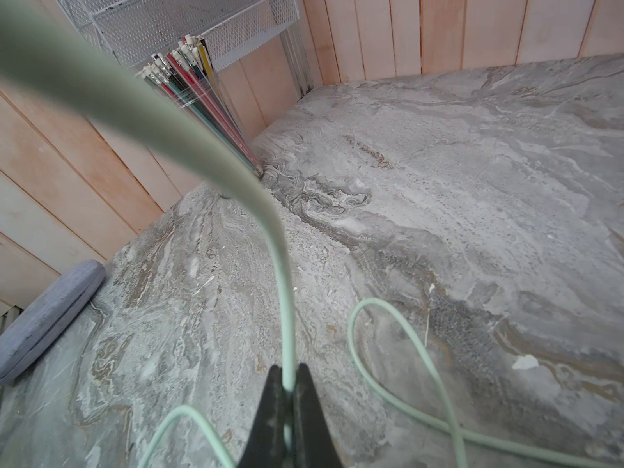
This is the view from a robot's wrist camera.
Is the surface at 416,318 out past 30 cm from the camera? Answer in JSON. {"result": false}
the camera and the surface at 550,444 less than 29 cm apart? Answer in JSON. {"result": true}
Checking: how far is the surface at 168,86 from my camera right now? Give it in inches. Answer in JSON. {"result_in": 11.4}
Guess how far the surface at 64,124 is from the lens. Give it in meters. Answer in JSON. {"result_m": 0.384}
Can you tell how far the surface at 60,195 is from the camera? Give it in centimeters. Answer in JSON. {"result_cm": 40.4}
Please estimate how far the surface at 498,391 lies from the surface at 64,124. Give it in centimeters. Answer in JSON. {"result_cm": 60.4}
